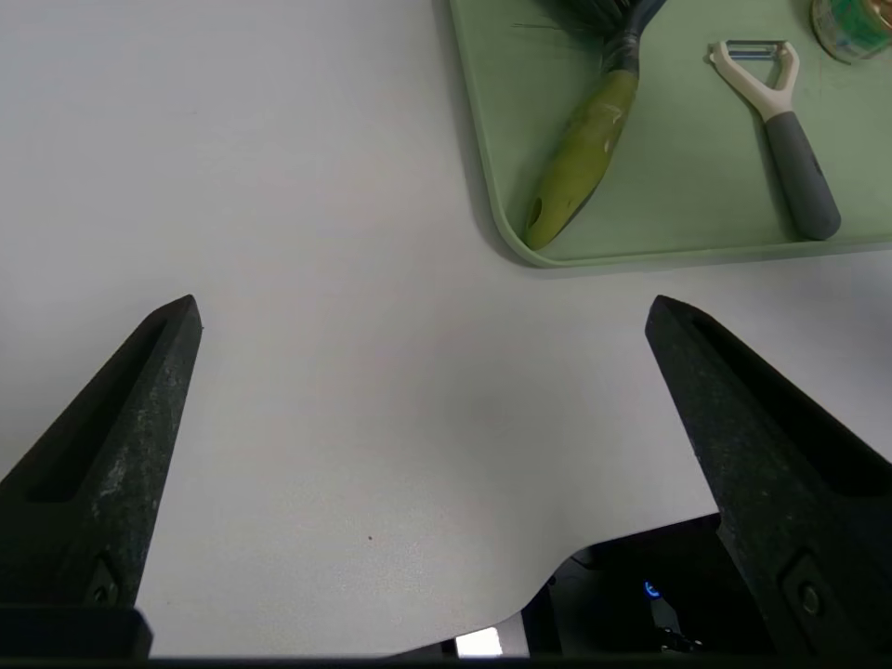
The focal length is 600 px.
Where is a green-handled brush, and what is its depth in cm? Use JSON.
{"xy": [571, 184], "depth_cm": 30.8}
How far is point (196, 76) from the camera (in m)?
0.29
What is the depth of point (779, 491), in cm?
8.4
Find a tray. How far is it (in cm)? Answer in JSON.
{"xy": [687, 203], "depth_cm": 36.2}
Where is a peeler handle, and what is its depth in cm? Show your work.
Location: (803, 179)
Endpoints: (774, 115), (825, 238)
Apparent span = √((825 − 774)² + (238 − 115)²) = 133 px
Physical span ≈ 8.7 cm
Distance = focal length × physical span / apparent span = 600 × 8.7 / 133 = 39.2 cm
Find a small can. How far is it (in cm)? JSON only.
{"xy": [852, 38], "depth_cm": 41.8}
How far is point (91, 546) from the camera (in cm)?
7.3
